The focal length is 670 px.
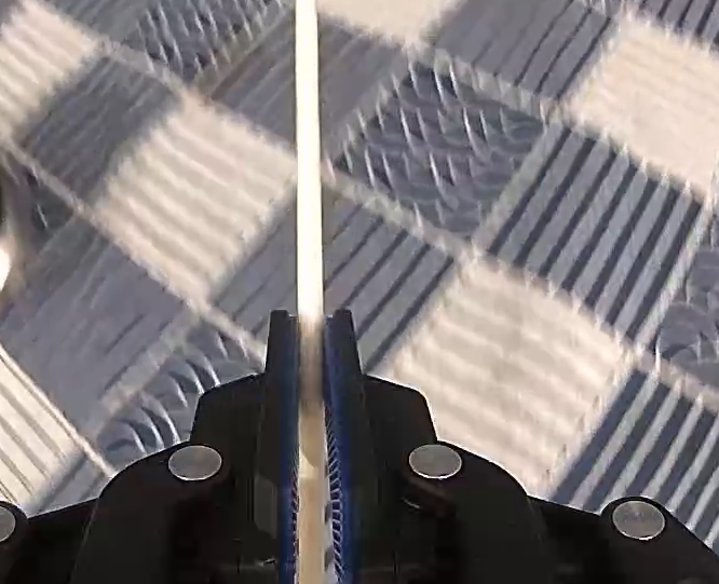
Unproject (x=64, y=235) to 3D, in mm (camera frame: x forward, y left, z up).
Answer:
(276, 131, 22)

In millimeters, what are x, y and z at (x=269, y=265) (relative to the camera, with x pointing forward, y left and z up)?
(258, 35, 10)

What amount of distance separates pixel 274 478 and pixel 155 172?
0.225m

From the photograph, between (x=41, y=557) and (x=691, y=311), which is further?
(x=691, y=311)

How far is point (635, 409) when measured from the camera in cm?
22.0

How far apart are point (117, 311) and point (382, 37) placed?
170 millimetres

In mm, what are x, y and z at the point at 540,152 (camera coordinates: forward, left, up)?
(259, -74, 54)

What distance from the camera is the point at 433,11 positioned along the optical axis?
0.291 meters

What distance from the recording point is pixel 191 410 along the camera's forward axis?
242 millimetres

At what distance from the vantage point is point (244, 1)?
0.308m

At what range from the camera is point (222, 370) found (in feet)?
0.806

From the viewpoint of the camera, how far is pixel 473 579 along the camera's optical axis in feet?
0.214

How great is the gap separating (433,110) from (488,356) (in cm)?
10.7

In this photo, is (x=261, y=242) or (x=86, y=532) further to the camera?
(x=261, y=242)

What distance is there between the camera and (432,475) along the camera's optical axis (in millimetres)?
81

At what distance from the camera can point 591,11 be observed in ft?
0.917

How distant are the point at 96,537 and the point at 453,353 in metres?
0.181

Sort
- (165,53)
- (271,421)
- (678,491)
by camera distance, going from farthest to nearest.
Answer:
(165,53) → (678,491) → (271,421)

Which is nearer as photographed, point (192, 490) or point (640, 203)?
point (192, 490)

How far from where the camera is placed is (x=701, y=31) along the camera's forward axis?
268 millimetres

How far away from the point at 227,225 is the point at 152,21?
0.133 m

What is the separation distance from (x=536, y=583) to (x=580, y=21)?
277 millimetres

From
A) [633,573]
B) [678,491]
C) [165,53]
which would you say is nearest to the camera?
[633,573]
